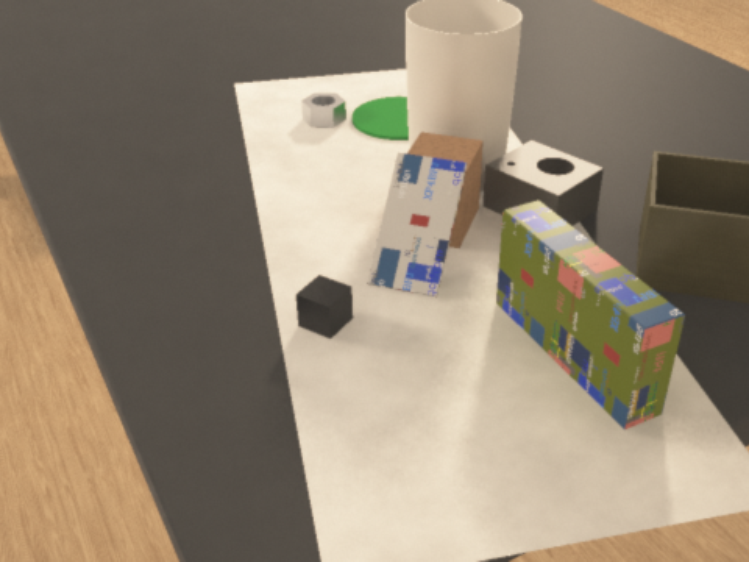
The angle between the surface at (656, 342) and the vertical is 0 degrees.
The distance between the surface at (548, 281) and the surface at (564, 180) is 168 mm.
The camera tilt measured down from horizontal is 35 degrees.
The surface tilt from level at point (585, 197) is 90 degrees.
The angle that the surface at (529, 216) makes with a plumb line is 90 degrees.
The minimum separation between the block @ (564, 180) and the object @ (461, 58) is 13 mm.
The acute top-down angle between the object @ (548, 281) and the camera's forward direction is 25 degrees.
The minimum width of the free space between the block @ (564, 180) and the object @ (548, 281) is 79 mm.
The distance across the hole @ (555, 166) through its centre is 32 mm.
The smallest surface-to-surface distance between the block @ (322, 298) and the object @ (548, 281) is 105 mm.
